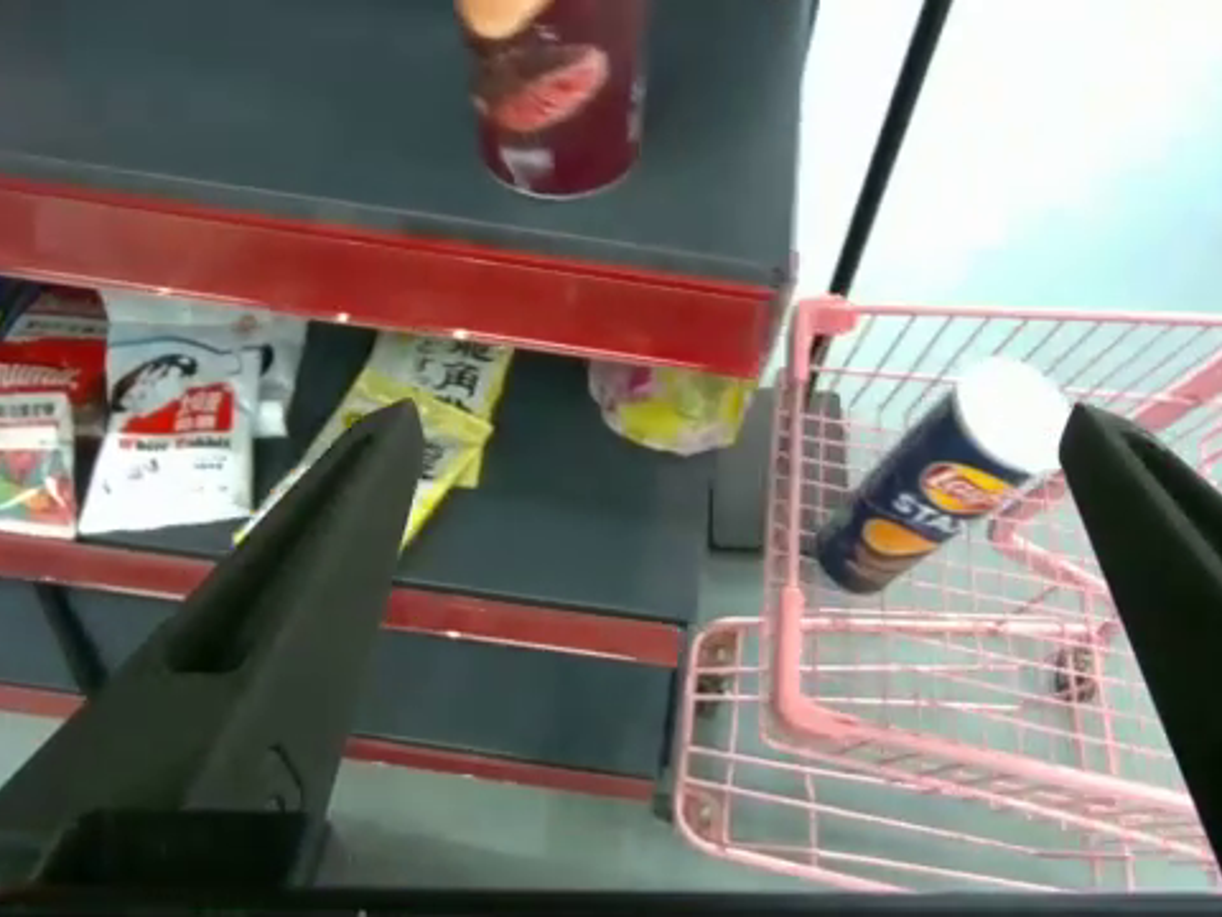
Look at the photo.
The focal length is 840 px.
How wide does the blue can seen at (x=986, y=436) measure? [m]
0.062m

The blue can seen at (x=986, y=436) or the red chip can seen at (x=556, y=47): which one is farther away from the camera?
the blue can

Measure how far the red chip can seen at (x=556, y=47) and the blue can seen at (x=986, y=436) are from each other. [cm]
28.8cm

